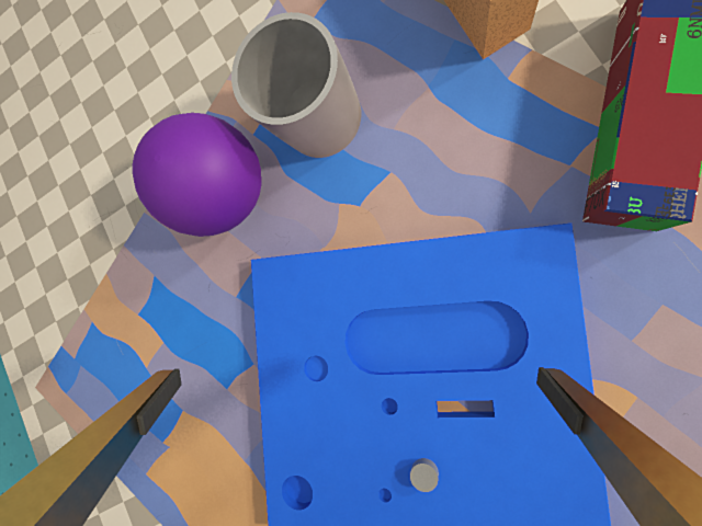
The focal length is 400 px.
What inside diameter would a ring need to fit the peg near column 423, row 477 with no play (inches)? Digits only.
0.5
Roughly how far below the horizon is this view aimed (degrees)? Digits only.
75
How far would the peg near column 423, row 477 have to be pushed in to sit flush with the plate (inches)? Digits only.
0.3
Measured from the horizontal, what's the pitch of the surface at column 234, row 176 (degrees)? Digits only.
64
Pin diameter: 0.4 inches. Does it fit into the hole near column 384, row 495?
No.
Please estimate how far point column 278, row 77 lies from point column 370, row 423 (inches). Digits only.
7.7
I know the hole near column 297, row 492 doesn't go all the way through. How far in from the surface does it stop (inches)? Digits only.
0.3
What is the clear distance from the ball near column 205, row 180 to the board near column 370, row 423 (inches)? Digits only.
0.8
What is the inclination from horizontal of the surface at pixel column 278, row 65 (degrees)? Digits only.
88
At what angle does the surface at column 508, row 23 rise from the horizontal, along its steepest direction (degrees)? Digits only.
90
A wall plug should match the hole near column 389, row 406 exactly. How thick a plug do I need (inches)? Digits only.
0.4
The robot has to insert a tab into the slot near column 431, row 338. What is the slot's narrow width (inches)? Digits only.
1.4
